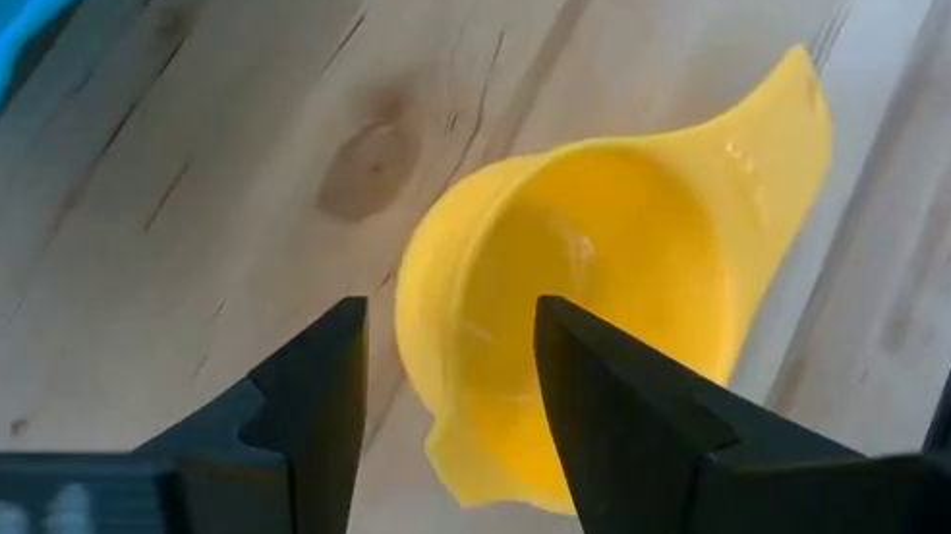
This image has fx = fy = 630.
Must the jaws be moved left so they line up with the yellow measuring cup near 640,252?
no

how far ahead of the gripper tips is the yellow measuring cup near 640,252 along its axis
35 millimetres

